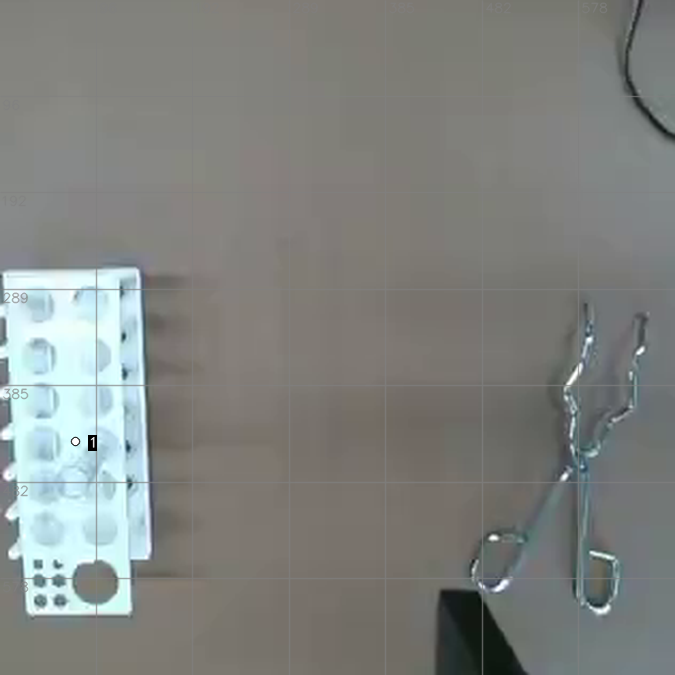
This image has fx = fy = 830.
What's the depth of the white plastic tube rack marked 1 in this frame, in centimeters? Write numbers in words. Fifty-three centimetres
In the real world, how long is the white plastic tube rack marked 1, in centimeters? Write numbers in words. Twenty-two centimetres
